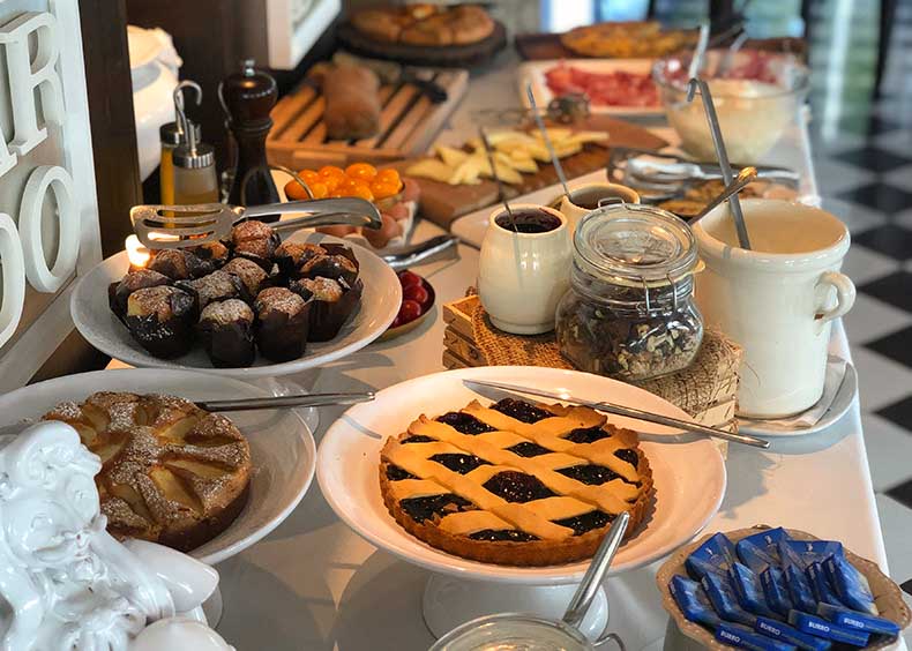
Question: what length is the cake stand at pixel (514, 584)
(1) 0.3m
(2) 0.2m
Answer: (1) 0.3m

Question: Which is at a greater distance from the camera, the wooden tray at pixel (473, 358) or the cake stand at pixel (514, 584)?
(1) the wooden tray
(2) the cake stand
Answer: (1) the wooden tray

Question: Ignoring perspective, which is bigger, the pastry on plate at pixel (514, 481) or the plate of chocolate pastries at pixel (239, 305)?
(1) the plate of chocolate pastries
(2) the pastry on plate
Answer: (1) the plate of chocolate pastries

